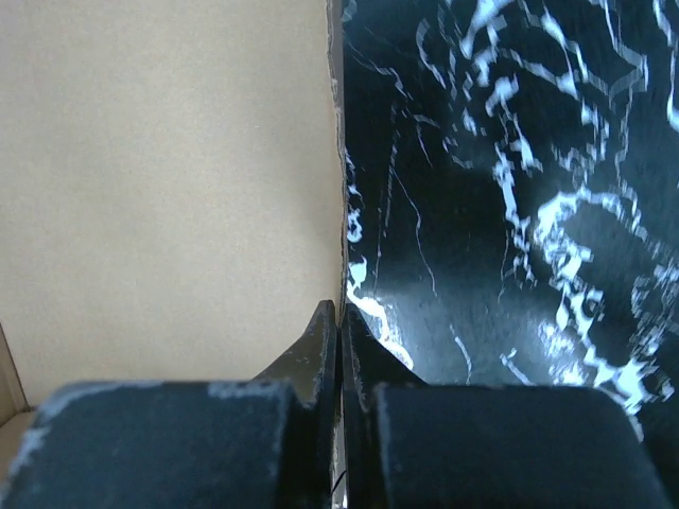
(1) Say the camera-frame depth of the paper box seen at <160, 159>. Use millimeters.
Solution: About 191 mm.
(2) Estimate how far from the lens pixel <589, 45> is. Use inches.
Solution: Its depth is about 8.9 in.
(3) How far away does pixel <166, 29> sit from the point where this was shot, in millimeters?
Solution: Around 173 mm.
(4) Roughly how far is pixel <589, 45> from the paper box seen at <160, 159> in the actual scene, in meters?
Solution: Around 0.234 m, point to point.
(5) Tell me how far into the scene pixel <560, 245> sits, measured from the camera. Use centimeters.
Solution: It's roughly 25.2 cm from the lens.
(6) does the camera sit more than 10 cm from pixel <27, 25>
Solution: yes
